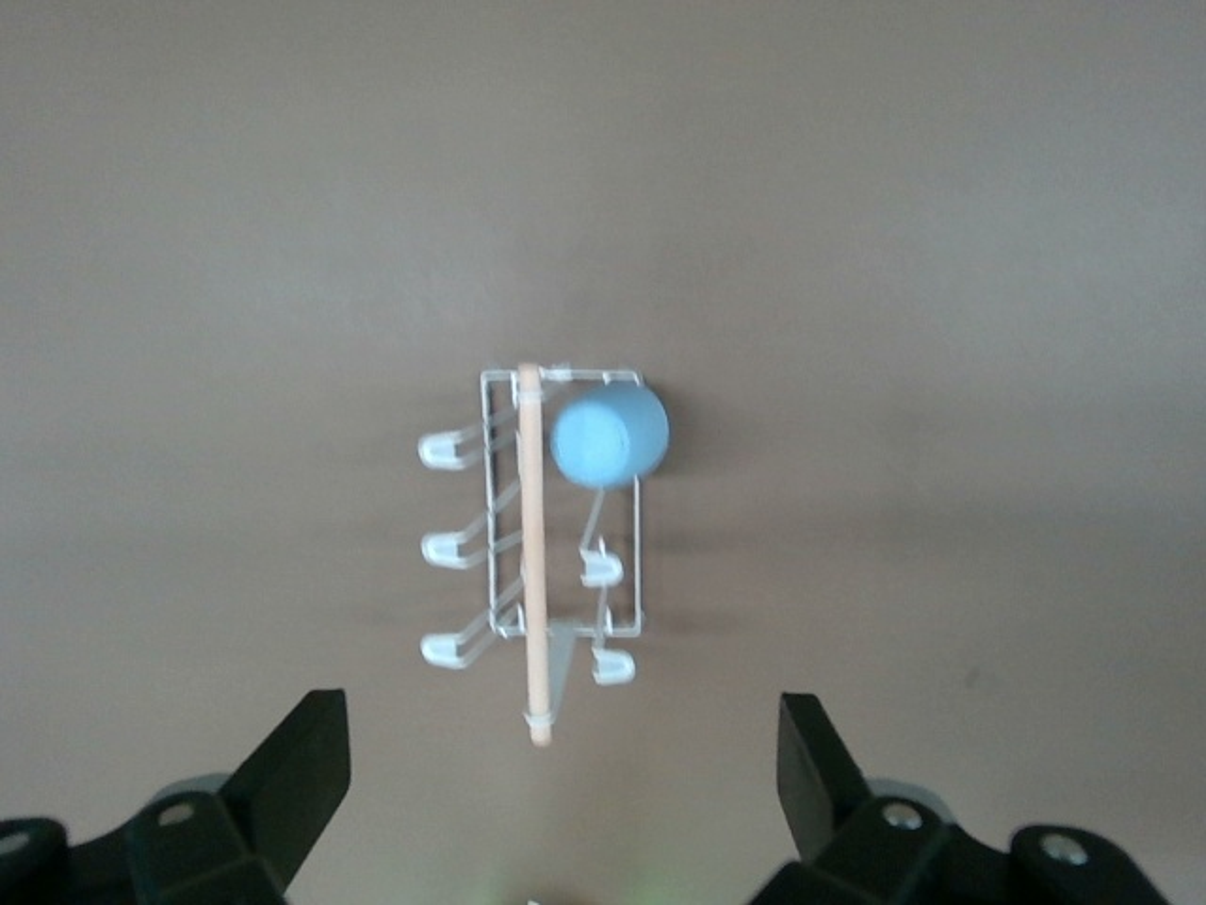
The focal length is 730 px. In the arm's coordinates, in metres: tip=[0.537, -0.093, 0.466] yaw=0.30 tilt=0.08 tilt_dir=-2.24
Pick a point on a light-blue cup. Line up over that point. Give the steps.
Light-blue cup: at (609, 442)
Where the gripper would land: (631, 461)
Gap right in the image ~ -0.007 m
Gap up in the image ~ 0.035 m
Image right, in the arm's axes = (cos(yaw), sin(yaw)) = (cos(0.30), sin(0.30)) = (0.955, 0.296)
Image up, in the arm's axes = (-sin(yaw), cos(yaw)) = (-0.296, 0.955)
Move = gap right * image right + gap up * image up = -0.007 * (0.955, 0.296) + 0.035 * (-0.296, 0.955) = (-0.017, 0.031) m
New position = tip + move = (0.537, -0.093) + (-0.017, 0.031) = (0.520, -0.062) m
Distance to move = sqrt((-0.017)**2 + 0.031**2) = 0.035 m
Lined up already (within 0.02 m)? 0.035 >= 0.02, so no
